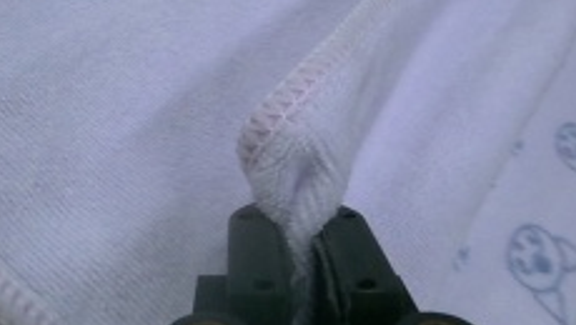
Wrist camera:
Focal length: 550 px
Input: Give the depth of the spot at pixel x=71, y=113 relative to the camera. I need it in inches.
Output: The spot at pixel x=71, y=113 sits about 4.9 in away.
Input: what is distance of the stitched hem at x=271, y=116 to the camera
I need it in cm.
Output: Around 10.6 cm.
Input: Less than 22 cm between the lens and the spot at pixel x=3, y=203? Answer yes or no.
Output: yes
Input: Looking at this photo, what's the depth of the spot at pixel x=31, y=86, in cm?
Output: The depth is 12.1 cm.
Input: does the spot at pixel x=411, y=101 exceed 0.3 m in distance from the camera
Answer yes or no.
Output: no
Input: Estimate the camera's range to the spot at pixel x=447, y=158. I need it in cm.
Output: It's roughly 17.0 cm from the lens.
